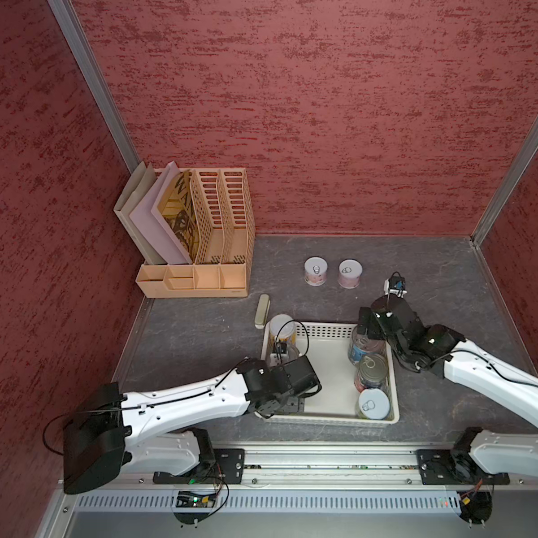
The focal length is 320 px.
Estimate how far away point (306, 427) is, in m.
0.812
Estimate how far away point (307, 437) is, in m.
0.799
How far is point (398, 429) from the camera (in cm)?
81.2
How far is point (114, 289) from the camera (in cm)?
94.0
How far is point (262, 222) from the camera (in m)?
1.224
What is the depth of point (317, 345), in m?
0.947
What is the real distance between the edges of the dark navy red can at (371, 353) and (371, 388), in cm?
8.3
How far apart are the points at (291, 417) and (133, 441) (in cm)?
42.6
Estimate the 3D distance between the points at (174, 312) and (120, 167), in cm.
46.8
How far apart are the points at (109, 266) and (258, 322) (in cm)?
44.7
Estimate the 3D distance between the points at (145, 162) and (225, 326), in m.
0.572
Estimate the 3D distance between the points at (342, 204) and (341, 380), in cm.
59.9
